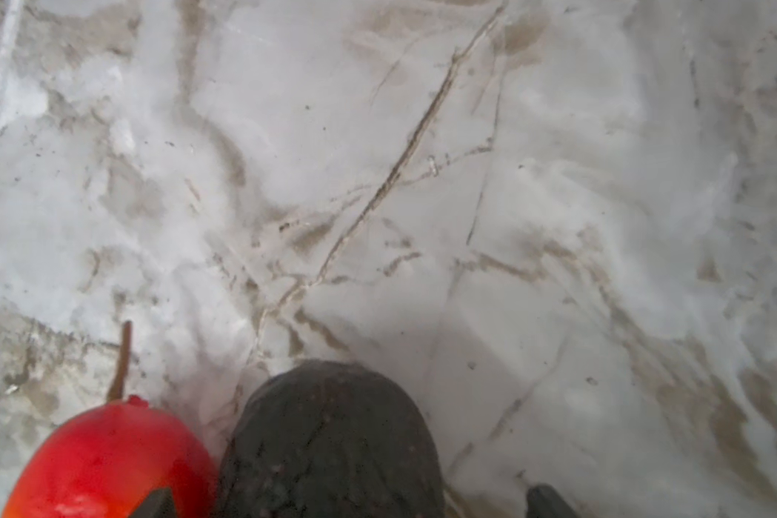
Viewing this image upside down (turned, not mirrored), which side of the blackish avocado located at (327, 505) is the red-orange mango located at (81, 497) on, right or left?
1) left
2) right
2
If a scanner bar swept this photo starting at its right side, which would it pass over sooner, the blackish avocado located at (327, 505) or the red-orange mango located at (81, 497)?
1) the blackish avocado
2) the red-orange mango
1
